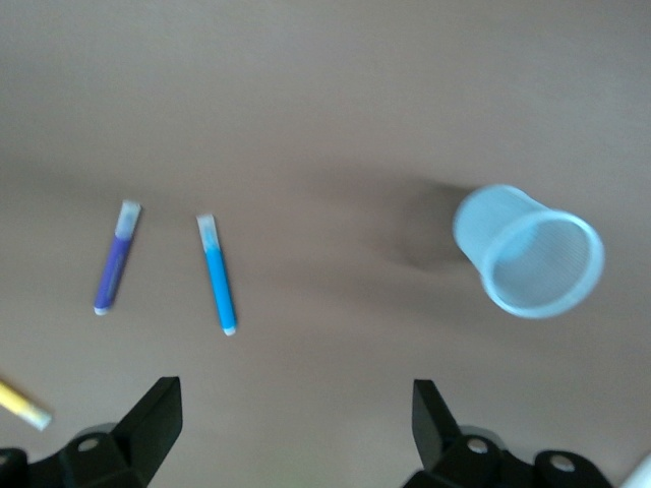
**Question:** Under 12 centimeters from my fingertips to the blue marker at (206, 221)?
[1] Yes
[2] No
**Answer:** 2

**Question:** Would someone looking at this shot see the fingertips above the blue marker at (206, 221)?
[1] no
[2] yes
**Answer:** 1

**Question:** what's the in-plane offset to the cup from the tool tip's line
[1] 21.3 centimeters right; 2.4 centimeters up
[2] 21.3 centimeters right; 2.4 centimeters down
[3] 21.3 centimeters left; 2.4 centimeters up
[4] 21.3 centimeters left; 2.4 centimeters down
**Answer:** 1

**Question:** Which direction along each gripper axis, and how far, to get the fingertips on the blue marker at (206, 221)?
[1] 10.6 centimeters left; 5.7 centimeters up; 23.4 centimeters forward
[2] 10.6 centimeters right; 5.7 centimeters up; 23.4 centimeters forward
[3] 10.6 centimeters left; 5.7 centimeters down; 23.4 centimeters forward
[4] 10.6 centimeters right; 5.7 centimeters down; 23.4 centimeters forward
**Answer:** 1

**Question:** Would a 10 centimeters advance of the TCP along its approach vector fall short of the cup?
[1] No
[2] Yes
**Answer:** 2

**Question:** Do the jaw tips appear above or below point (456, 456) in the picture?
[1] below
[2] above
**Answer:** 2

